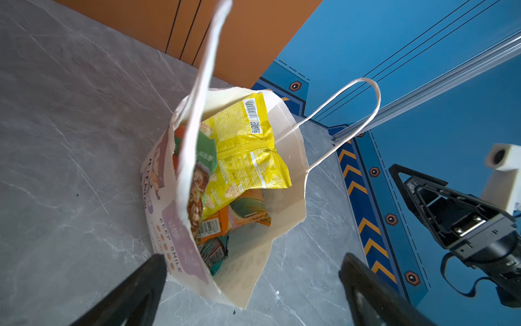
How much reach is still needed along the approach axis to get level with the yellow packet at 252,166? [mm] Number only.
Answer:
145
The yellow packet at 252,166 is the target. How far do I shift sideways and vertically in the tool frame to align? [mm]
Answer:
left: 2 and down: 24
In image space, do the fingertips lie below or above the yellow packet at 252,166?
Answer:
below
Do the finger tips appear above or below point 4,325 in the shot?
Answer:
above
